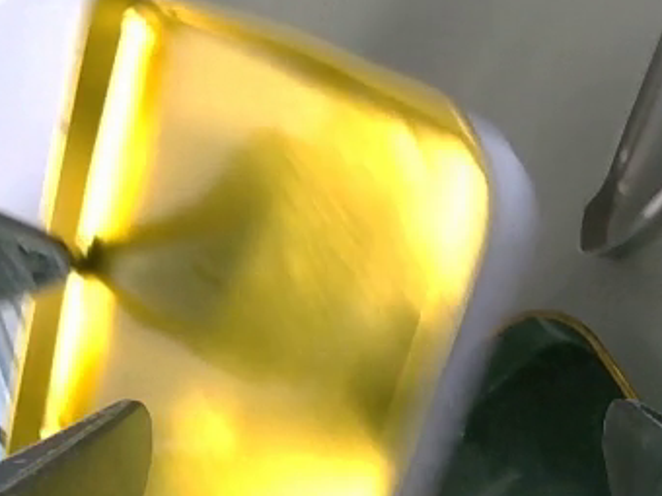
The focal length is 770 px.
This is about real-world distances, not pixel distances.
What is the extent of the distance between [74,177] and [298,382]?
0.120 m

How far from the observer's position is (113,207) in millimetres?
255

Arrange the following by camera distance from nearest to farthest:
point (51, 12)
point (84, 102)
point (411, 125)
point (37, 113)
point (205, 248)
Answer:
point (411, 125), point (205, 248), point (84, 102), point (51, 12), point (37, 113)

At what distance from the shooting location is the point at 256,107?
7.72 inches

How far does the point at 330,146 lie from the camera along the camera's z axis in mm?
172

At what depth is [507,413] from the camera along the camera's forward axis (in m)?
0.298

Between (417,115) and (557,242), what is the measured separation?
0.169 m

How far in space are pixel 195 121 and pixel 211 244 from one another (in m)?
0.036

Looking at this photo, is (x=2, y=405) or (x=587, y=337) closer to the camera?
(x=587, y=337)

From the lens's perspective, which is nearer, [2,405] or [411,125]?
[411,125]

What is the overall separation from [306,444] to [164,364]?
0.236ft

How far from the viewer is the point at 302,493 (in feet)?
0.555

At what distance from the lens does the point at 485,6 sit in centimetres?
34.3

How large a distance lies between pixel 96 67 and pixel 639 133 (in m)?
0.186

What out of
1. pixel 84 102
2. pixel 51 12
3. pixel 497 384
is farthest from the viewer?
pixel 51 12

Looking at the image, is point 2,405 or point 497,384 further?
point 2,405

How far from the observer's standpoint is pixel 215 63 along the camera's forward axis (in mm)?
213

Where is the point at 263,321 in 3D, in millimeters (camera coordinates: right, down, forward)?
(-16, 18, 189)

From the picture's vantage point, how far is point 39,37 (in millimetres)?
602

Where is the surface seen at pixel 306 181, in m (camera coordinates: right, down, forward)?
(-0.005, -0.015, 0.179)

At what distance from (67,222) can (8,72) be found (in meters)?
0.400

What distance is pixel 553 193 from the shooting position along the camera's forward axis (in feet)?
0.992

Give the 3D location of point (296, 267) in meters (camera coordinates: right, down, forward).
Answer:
(-0.008, 0.005, 0.180)
